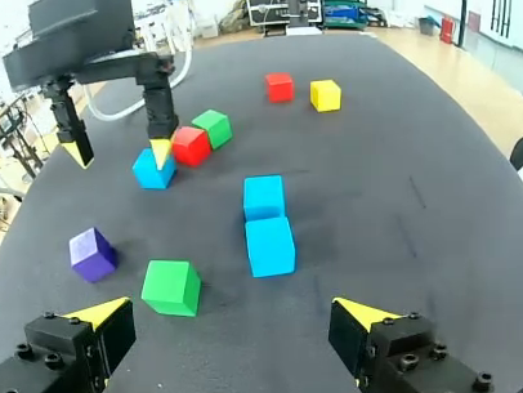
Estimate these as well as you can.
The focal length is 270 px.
### Find the true width of the blue cube at (272, 249). Answer in m.
0.031m, roughly.

### Depth-wise, which is further back, the green cube at (211, 120) or the blue cube at (272, 249)?
Looks like the green cube.

